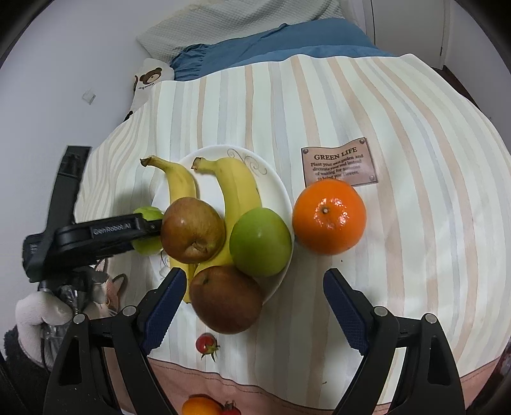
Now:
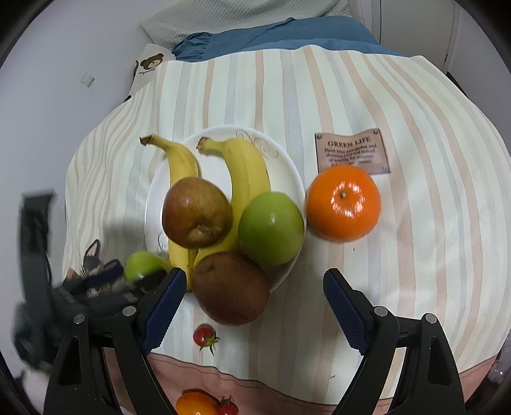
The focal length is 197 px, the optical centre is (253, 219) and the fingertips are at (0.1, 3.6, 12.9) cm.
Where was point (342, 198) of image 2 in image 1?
[325, 214]
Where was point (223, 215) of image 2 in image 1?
[215, 232]
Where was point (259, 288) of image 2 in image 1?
[252, 299]
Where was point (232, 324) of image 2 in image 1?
[227, 333]
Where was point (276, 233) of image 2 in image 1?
[264, 247]
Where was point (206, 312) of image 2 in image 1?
[203, 321]
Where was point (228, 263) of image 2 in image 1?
[222, 276]
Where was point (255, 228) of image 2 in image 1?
[244, 242]
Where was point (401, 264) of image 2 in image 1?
[390, 272]
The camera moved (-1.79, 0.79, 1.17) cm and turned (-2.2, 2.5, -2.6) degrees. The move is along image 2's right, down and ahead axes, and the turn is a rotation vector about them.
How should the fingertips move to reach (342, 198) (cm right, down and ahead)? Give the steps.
Same point in image 1: (325, 214)
Lens distortion: too large to triangulate
Depth: about 13.8 cm
Right of the camera: about 6.8 cm
Down from the camera: about -1.6 cm
Offset = (right, down, depth) - fingertips = (6.8, -1.6, 13.8) - (0.1, 3.6, 12.9) = (6.7, -5.2, 0.9) cm
Between the fingers? no
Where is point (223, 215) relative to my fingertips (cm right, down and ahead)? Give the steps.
Same point in image 1: (215, 232)
Lens distortion: small
With the camera's turn undone = (215, 232) rotated by (2.2, -2.5, 2.6) degrees = (206, 223)
Shift in x = 206 - 223 = -17 px
Pixels from centre = 206 - 253 = -47 px
Depth = (focal length * move right - pixels from centre * move ahead) / shift = (197 * (-1.79) - (-47) * 1.17) / (-17) = (-352.63 - (-54.99)) / (-17) = -297.64 / (-17) = 17.5 cm
Right of the camera = (x - centre x) * depth / focal length = (223 - 253) * 17.5 / 197 = -2.7 cm
Down from the camera = (y - centre y) * depth / focal length = (215 - 219) * 17.5 / 197 = -0.4 cm
Offset = (right, down, depth) - fingertips = (-2.7, -0.4, 17.5) - (0.1, 3.6, 12.9) = (-2.8, -4.0, 4.6) cm
Between the fingers? no
